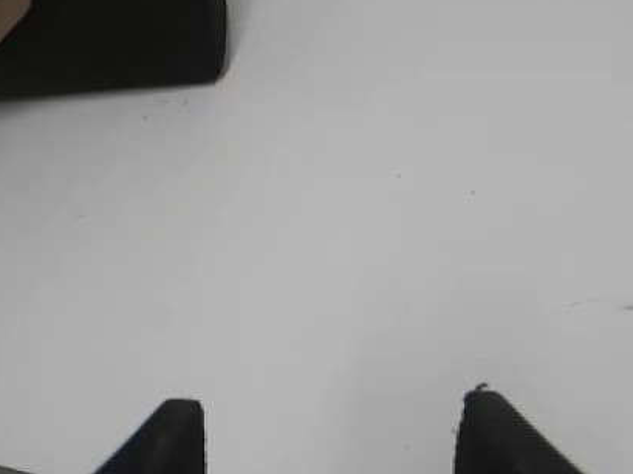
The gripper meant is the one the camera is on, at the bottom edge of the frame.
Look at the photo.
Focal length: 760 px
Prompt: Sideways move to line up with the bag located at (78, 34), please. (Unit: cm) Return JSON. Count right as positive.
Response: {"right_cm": -11.5}

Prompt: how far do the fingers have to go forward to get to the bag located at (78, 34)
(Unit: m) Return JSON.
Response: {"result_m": 0.281}

